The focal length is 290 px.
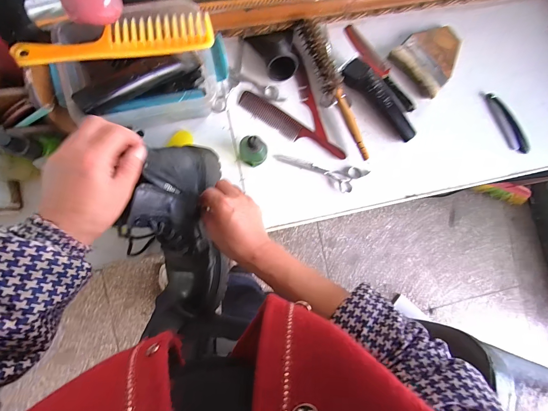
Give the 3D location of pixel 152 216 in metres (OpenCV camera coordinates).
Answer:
(-0.144, 0.013, 0.346)

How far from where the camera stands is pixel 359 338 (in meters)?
0.281

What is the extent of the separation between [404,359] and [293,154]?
34.7cm

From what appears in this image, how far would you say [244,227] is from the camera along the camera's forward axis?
35.0 centimetres

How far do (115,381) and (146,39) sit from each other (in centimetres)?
38.7

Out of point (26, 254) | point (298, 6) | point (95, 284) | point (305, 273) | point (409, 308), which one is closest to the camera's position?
point (26, 254)

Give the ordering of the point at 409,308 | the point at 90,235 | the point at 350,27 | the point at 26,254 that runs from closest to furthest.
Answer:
the point at 26,254, the point at 90,235, the point at 350,27, the point at 409,308

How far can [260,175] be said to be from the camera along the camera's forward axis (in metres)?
0.510

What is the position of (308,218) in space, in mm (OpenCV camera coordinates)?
(60, 23, 510)

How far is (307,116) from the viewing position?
0.516 m

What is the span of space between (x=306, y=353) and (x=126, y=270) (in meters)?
1.194

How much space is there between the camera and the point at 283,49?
471 mm

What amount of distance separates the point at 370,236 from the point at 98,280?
1.173 meters

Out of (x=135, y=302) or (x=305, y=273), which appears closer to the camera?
(x=305, y=273)

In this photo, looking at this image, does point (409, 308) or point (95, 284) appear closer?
point (95, 284)

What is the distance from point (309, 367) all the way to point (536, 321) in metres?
1.944

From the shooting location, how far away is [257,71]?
20.05 inches

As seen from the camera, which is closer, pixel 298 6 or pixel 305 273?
pixel 305 273

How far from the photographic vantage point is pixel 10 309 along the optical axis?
22.1cm

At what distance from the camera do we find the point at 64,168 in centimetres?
26.1

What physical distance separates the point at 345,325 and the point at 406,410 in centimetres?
13.3

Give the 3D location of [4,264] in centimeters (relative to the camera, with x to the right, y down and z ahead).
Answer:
(-20.4, 4.5, 22.0)

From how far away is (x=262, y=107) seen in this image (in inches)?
20.00
